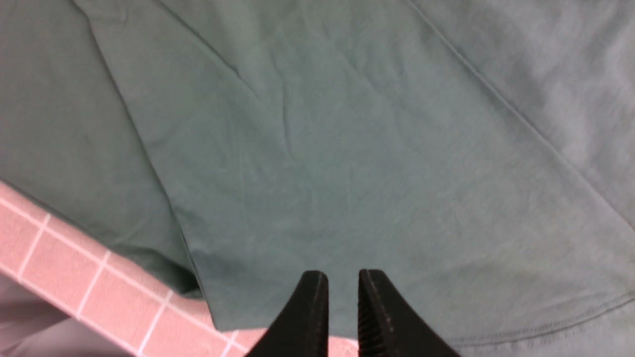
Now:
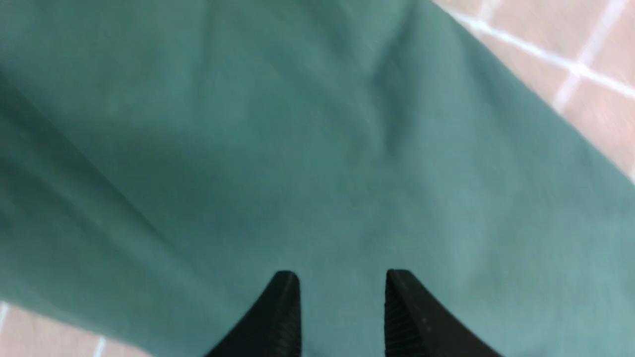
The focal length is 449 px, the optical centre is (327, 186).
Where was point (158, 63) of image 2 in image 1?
out of view
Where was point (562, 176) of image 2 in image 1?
out of view
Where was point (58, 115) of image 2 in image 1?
out of view
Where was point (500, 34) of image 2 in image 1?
out of view
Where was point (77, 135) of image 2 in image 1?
out of view
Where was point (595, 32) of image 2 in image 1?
out of view
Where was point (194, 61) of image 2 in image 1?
out of view
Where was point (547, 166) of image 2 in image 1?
out of view
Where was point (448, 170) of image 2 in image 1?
out of view
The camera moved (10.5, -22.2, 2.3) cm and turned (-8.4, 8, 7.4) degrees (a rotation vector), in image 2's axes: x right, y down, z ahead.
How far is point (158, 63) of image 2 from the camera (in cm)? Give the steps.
Same point in image 1: out of view, so can't triangulate
Depth: about 18.8 cm
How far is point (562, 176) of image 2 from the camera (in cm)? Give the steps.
Same point in image 1: out of view, so can't triangulate
Depth: about 20.1 cm
